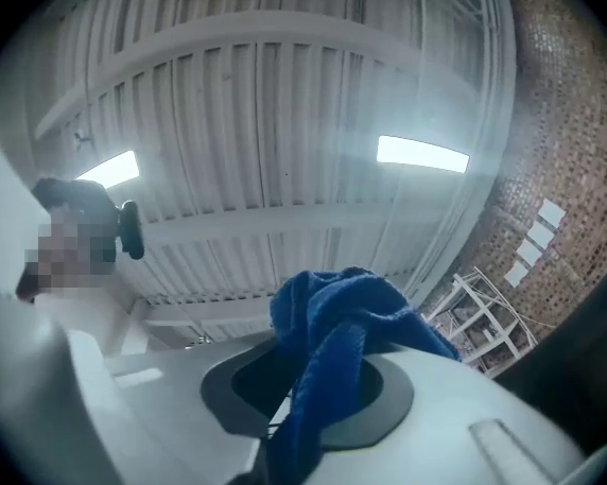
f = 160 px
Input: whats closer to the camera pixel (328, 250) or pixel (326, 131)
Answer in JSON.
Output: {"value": "pixel (326, 131)"}
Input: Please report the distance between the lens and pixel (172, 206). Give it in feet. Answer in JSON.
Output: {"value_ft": 4.8}
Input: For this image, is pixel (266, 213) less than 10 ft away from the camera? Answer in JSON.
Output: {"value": true}
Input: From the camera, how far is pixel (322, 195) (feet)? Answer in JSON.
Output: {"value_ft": 5.7}
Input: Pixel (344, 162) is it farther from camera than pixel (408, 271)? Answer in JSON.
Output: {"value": false}
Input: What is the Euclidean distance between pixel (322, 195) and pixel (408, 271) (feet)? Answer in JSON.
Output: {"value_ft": 8.2}
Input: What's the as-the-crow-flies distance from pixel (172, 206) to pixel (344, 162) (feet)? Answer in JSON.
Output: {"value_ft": 6.2}
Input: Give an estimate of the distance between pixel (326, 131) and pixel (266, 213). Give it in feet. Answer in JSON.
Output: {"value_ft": 3.2}
